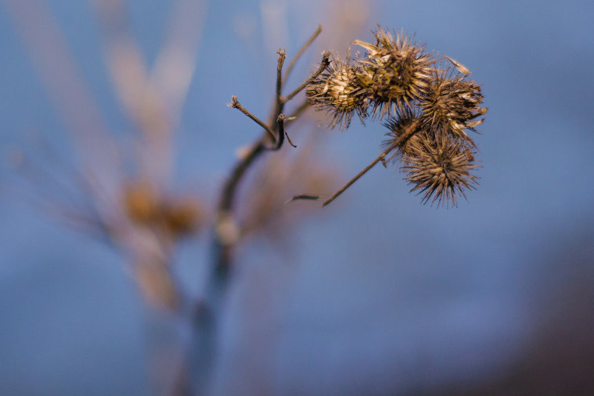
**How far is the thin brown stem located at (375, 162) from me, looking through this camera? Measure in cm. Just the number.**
18.4

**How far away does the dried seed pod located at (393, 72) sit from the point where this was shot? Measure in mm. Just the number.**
180

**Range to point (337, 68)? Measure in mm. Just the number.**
188

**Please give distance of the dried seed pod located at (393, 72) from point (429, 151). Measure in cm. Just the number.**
2.4

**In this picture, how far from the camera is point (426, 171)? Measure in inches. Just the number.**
7.3

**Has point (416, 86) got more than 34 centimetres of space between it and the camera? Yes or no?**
no

